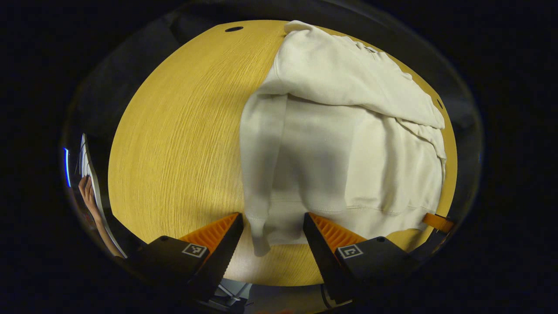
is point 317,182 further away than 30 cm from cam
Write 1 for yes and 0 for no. 0
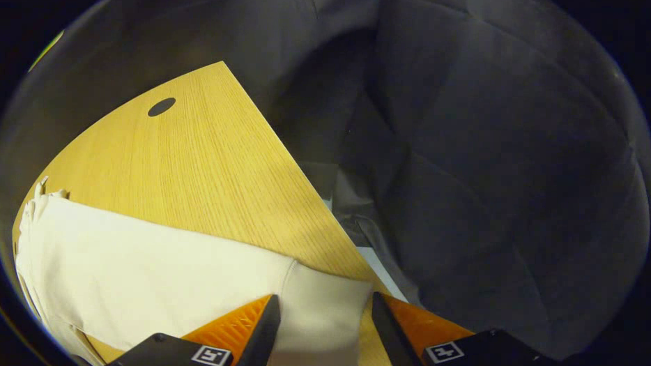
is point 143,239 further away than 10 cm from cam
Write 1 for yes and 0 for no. 1
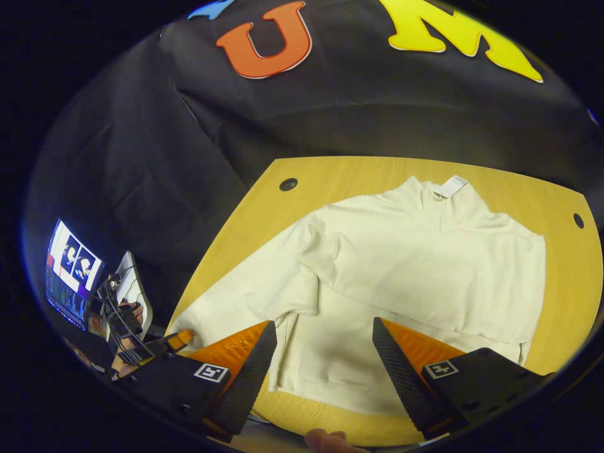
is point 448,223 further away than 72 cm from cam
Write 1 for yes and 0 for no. 0
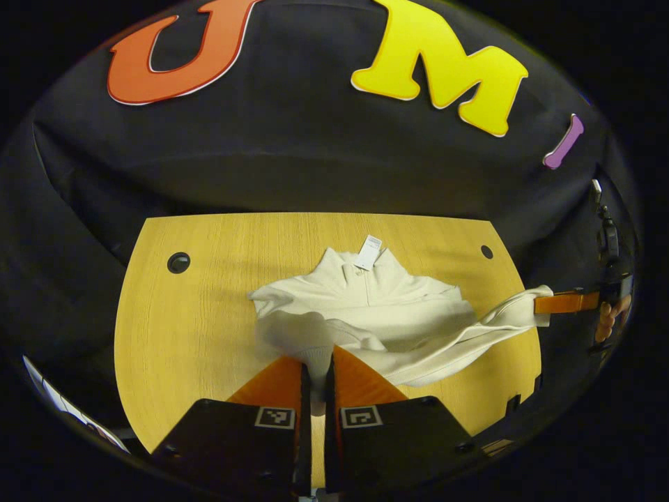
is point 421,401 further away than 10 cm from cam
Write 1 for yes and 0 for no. 0
